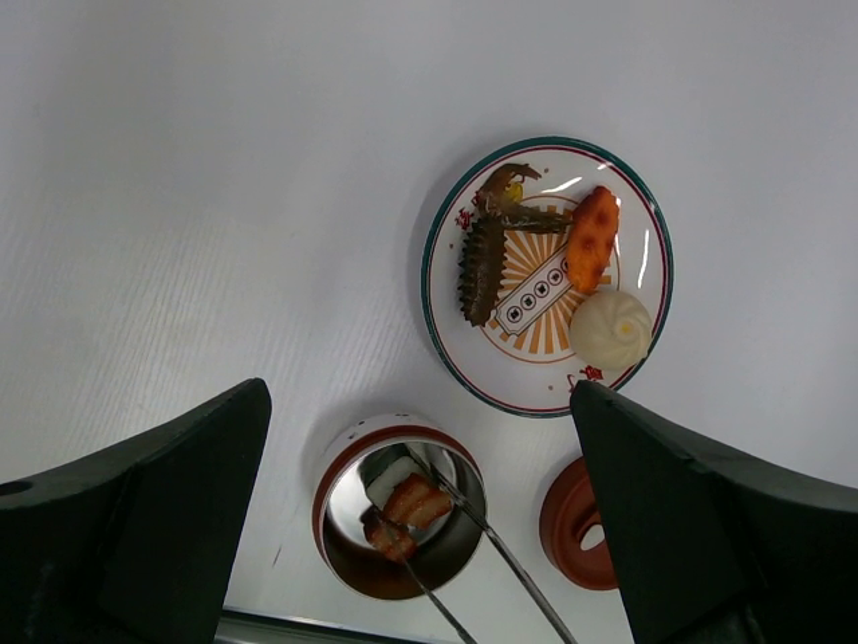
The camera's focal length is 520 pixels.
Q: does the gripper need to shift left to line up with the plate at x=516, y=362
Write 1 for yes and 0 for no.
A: 0
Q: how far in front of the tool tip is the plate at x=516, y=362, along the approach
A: 6.0in.
